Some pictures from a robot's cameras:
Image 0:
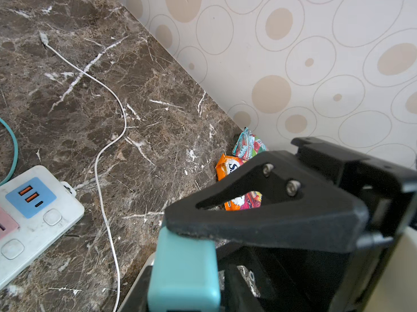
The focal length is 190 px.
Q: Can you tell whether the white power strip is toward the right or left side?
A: left
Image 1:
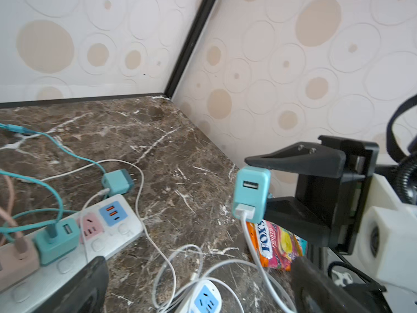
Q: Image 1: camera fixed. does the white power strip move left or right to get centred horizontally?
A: right
